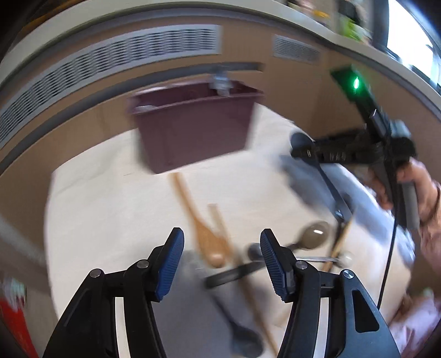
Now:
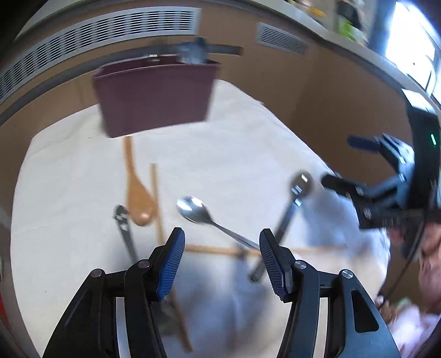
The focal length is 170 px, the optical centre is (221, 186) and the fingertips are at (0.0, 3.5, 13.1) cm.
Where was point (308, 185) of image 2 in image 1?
[350, 207]
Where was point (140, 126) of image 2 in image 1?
[185, 161]
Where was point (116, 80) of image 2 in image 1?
[158, 116]
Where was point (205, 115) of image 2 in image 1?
[245, 143]
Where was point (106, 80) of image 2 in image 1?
[148, 116]
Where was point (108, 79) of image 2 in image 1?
[150, 115]
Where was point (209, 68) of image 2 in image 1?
[249, 99]
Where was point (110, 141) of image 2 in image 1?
[155, 179]
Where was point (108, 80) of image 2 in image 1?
[149, 116]
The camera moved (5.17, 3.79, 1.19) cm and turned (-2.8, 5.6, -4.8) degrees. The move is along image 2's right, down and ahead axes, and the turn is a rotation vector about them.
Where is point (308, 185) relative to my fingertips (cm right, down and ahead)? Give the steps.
Same point in image 1: (350, 207)
Lens distortion: too large to triangulate
Estimated depth ≈ 21.2 cm
Right of the camera ≈ 12.0 cm
Down from the camera ≈ -0.1 cm
Offset = (right, down, depth) - fingertips = (12.0, -0.1, 21.2) - (0.0, 3.5, 13.1) = (12.0, -3.6, 8.1) cm
Is that point where the fingertips would close? no
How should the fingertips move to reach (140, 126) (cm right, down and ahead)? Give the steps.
Same point in image 1: (185, 161)
Lens distortion: too large to triangulate
Estimated depth ≈ 22.9 cm
Right of the camera ≈ -12.5 cm
Down from the camera ≈ -9.2 cm
Offset = (right, down, depth) - fingertips = (-12.5, -9.2, 22.9) - (0.0, 3.5, 13.1) = (-12.5, -12.7, 9.8) cm
Is that point where the fingertips would close? no
